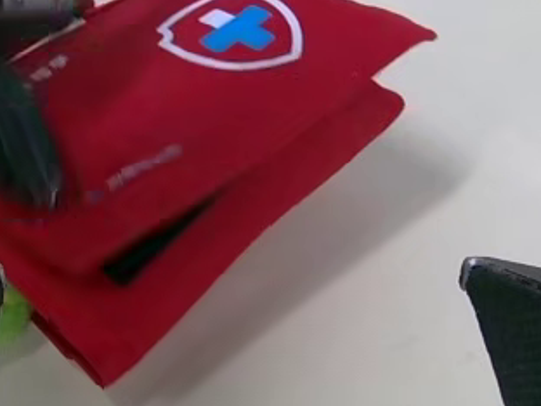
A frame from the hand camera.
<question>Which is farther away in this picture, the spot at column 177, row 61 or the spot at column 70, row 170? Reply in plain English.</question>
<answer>The spot at column 177, row 61 is farther.</answer>
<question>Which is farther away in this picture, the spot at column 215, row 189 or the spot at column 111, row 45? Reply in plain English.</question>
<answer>The spot at column 111, row 45 is farther.</answer>
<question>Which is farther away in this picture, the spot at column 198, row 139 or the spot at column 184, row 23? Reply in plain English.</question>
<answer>The spot at column 184, row 23 is farther.</answer>
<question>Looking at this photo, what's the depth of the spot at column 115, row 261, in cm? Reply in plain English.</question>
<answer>21.5 centimetres, roughly.</answer>
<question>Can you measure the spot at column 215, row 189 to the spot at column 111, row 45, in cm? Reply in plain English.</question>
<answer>About 8.9 centimetres apart.</answer>
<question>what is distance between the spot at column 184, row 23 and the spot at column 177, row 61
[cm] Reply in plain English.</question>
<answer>My estimate is 2.9 centimetres.</answer>
